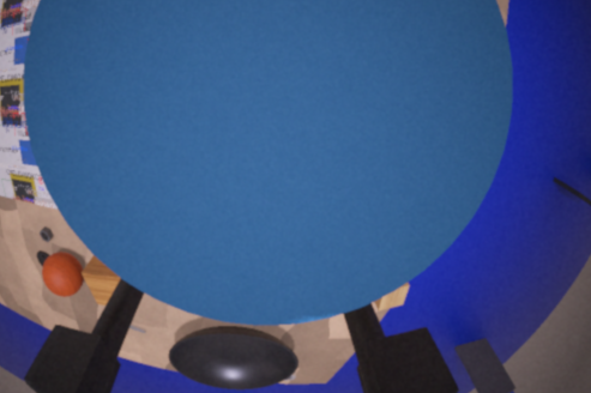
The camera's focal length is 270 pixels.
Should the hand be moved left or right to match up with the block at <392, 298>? right
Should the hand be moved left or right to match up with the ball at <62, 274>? left
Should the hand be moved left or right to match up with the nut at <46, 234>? left
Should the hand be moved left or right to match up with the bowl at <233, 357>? left
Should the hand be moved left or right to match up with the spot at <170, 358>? left
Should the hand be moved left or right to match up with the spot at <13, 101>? left
